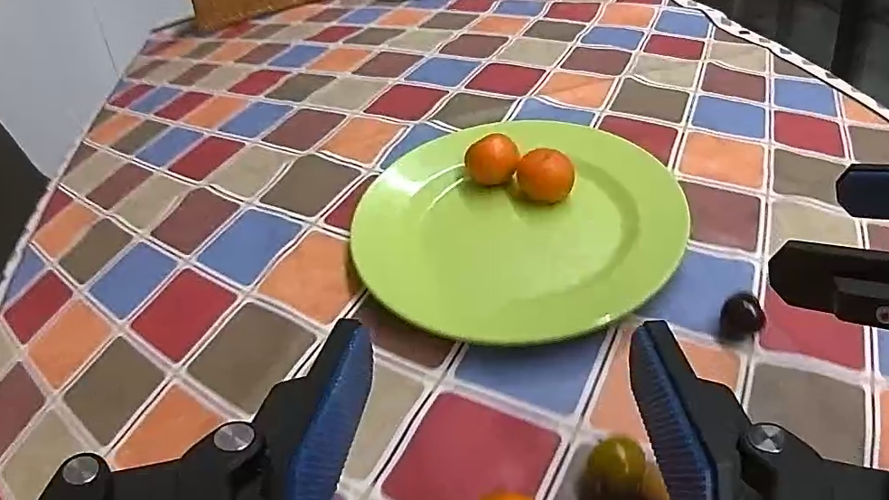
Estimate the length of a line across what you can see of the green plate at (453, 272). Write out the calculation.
Real span ≈ 21.8 cm
Edges: (350, 233), (689, 233)
Span in the image = 689 - 350 = 339 px
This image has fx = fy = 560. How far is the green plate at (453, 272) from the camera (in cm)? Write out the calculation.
Distance from the camera = focal length × real span / span in the image = 560 × 21.8 / 339 = 36.0 cm
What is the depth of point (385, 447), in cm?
25.1
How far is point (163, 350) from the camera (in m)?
0.305
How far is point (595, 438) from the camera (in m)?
0.248
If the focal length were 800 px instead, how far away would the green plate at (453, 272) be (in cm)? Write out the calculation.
Distance from the camera = focal length × real span / span in the image = 800 × 21.8 / 339 = 51.4 cm
